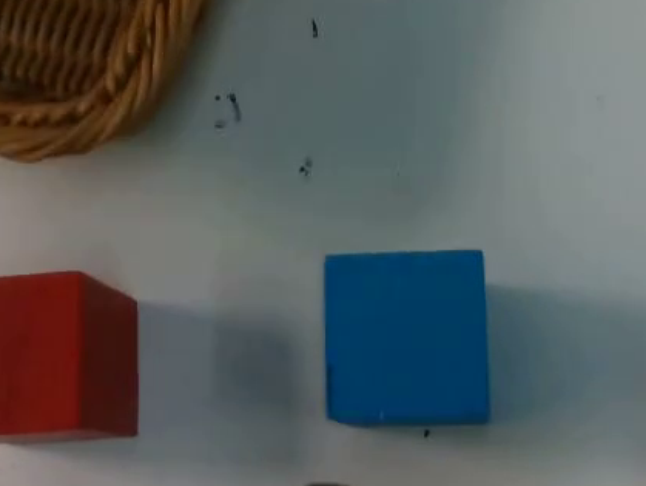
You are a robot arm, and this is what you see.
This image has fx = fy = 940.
From this vantage point, how far off is the point at (475, 3)? Tell me briefly.
35.9 cm.

What's the straight distance from the point at (326, 85) over to the point at (560, 118)? Tell me briefly.
About 8.8 cm apart.

Need depth of the point at (20, 266) from the camera. Tell me briefly.
About 36.0 cm.

Length of the straight line joining the point at (167, 76) and the point at (475, 3)? Tell me briefly.
Estimated: 12.0 cm.

Camera-to-point at (393, 125) range? Tell me briefly.
Estimated at 35.2 cm.

i need the depth for the point at (167, 76)
Tell me briefly.
37.1 cm, roughly.

what depth is the point at (326, 85) at
Answer in a sentence.
I'd say 36.0 cm.

